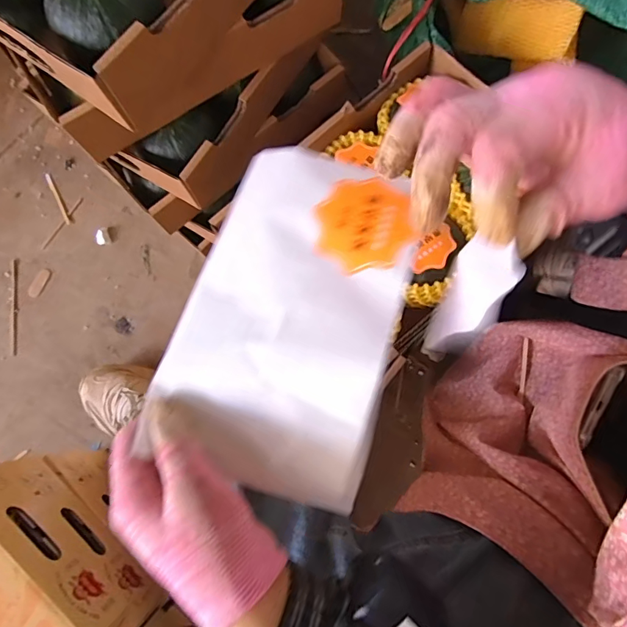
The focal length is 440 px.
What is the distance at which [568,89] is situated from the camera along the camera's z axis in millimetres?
183

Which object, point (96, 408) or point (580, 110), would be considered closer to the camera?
point (580, 110)

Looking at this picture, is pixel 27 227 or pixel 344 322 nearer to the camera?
pixel 344 322

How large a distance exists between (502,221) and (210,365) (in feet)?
0.57

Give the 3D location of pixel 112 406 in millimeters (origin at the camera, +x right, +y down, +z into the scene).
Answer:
(-273, 126, 604)

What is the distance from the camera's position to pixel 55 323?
69.4 centimetres

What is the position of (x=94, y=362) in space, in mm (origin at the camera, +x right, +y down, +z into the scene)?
(-333, 75, 676)

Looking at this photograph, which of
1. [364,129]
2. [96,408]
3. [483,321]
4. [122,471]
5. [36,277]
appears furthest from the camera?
[36,277]

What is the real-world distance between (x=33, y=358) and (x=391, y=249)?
2.133ft

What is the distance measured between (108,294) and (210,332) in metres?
0.51

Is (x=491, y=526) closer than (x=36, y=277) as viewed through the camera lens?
Yes

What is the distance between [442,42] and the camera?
1.636ft

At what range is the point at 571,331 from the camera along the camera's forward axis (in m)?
0.49

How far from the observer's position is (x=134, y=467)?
243 mm

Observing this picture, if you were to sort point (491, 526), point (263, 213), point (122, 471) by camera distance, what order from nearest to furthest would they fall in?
1. point (122, 471)
2. point (263, 213)
3. point (491, 526)

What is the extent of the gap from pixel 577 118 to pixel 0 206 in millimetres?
819

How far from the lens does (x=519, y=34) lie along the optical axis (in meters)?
0.53

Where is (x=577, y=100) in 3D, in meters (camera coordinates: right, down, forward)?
(0.109, -0.088, 0.182)

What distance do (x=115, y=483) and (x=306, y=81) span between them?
0.53 m

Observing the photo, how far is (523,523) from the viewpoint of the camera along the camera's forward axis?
0.38 m

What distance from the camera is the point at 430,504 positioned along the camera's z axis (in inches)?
16.18

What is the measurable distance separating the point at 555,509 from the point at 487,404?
16.3cm

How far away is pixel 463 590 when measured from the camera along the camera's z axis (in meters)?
0.33
